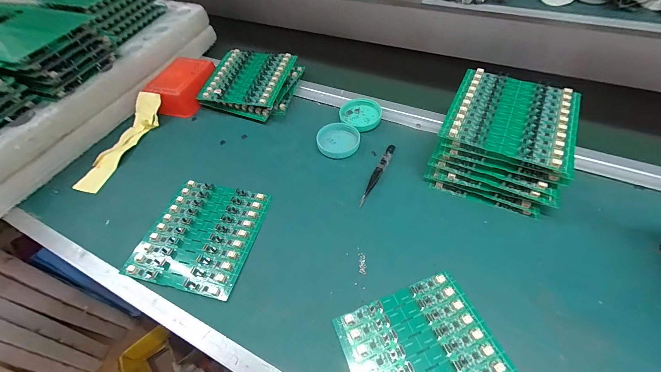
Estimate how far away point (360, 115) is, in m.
0.454
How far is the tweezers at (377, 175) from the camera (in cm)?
38.6
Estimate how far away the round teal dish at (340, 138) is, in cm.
42.4
